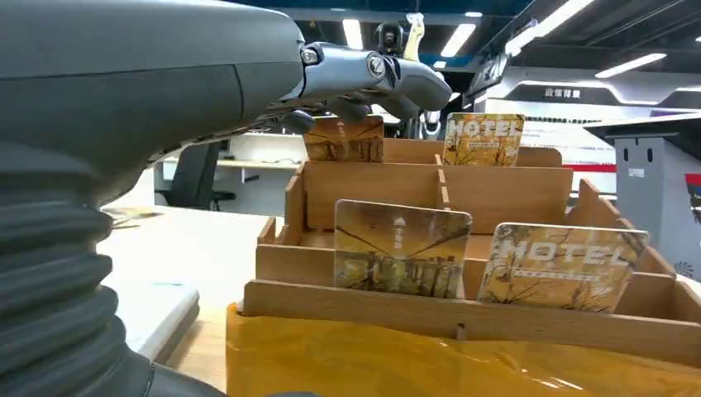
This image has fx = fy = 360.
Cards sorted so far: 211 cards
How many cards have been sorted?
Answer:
211 cards have been sorted so far.
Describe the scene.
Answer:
A grey robot arm and hand reach in from the left beside a brown divided box holding several yellowish cards. Behind it is a bright indoor workspace with pale tables, a dark chair and long ceiling lights.
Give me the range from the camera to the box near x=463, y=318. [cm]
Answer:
The box near x=463, y=318 lies at roughly 14.3 centimeters from the camera.
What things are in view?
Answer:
Robot arm, divided box, hotel cards, chair, tables, ceiling lights.
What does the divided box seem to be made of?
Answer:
It seems to be made of brown cardboard or thin wood.
